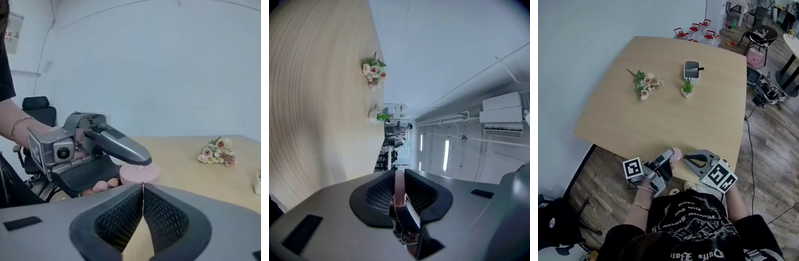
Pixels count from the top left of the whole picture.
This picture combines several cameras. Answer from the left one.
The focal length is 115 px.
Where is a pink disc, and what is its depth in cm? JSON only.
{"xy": [139, 174], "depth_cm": 13.2}
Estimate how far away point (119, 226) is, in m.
0.073
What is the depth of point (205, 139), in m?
0.810
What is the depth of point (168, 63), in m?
0.963
